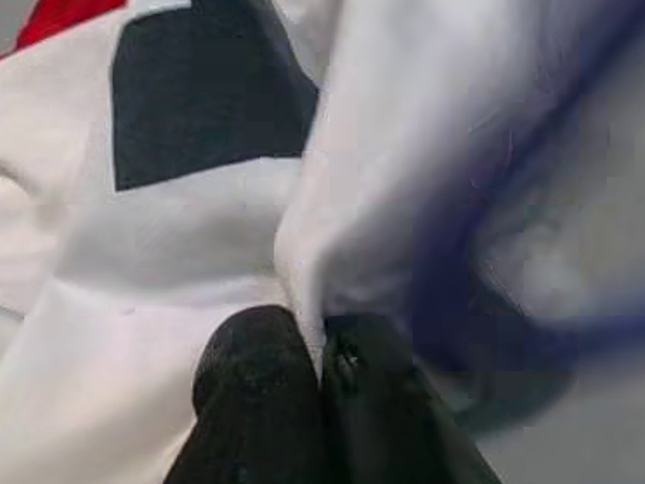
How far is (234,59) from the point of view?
0.410 feet

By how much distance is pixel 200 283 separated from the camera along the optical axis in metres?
0.114

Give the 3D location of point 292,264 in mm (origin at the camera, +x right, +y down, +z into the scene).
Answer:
(-4, 3, 89)

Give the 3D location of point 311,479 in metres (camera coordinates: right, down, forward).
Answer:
(-0.001, 0.021, 0.061)

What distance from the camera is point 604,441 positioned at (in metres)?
0.157

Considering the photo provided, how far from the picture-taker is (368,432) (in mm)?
65

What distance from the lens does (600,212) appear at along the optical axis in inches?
7.20

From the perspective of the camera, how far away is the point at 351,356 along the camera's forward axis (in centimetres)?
7.7

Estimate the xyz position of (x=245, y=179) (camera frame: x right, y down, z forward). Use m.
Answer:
(-0.012, -0.009, 0.109)

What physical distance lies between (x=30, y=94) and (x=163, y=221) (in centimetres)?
16.3

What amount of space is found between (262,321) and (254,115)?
0.046 meters

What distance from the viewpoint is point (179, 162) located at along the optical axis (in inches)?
4.59

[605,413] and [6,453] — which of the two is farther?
[605,413]

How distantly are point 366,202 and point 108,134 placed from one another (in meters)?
0.055

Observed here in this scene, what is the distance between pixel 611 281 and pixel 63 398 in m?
0.127

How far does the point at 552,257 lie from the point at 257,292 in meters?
0.103

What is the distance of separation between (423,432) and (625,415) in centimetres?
11.1

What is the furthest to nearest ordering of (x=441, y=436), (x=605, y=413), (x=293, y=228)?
(x=605, y=413), (x=293, y=228), (x=441, y=436)

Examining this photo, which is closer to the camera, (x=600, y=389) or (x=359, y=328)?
(x=359, y=328)

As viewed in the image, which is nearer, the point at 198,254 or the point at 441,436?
the point at 441,436

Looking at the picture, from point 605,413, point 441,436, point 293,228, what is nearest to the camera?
point 441,436

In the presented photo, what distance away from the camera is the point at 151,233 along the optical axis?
115 millimetres

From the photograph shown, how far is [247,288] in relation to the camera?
0.109m
